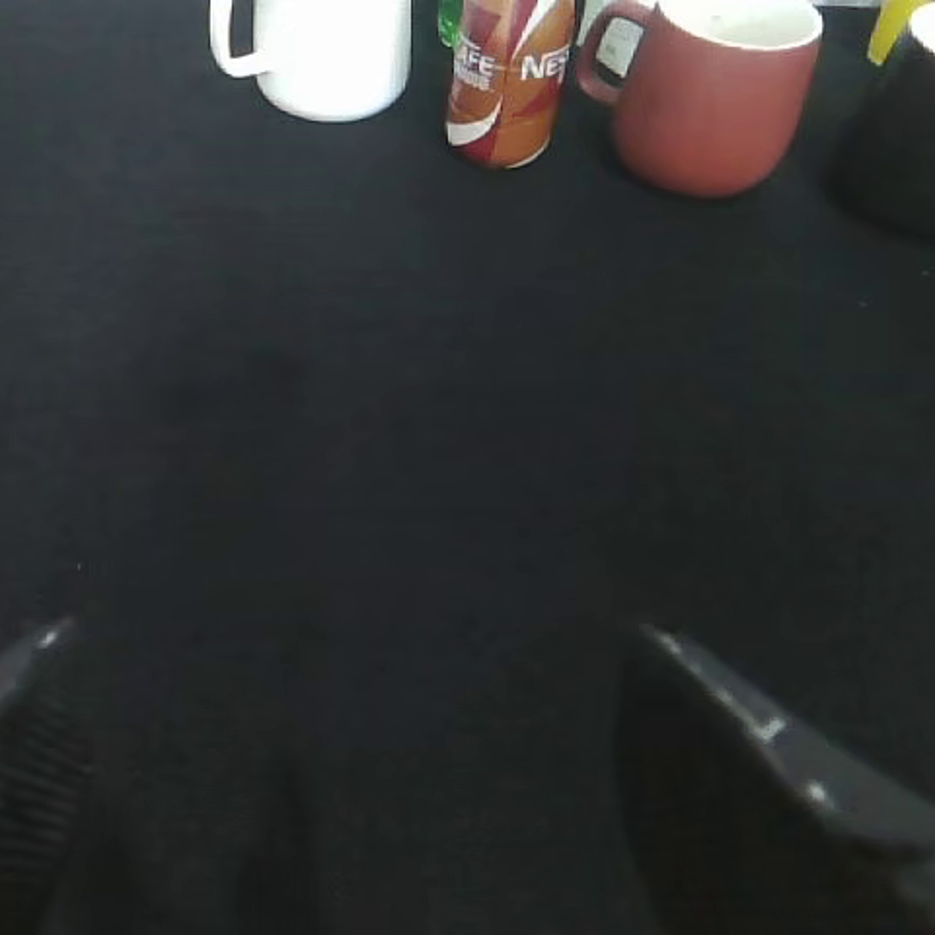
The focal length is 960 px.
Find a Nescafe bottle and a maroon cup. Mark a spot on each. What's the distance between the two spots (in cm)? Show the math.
Nescafe bottle: at (507, 82), depth ≈ 47.1 cm
Maroon cup: at (715, 94), depth ≈ 45.5 cm
Difference in the image plane ≈ 9.6 cm
Depth difference = 47.1 − 45.5 = 1.6 cm
Straight-line distance = √(difference in the image plane² + depth difference²) = √(9.6² + 1.6²) = 9.7 cm
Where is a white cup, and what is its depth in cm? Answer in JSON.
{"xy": [332, 51], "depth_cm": 49.7}
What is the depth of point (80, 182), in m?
0.477
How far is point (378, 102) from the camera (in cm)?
52.7
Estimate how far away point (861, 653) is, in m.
0.304
